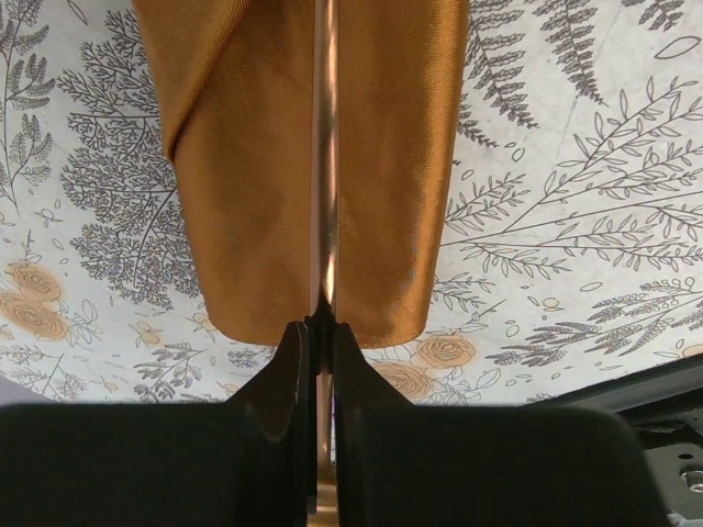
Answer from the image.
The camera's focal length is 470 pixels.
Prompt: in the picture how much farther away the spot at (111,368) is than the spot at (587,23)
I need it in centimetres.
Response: 18.2 cm

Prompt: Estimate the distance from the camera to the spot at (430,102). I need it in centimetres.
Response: 12.4 cm

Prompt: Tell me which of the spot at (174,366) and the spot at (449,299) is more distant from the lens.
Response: The spot at (174,366)

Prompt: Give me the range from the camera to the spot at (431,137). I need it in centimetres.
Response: 13.1 cm

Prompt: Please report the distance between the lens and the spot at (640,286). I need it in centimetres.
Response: 18.2 cm

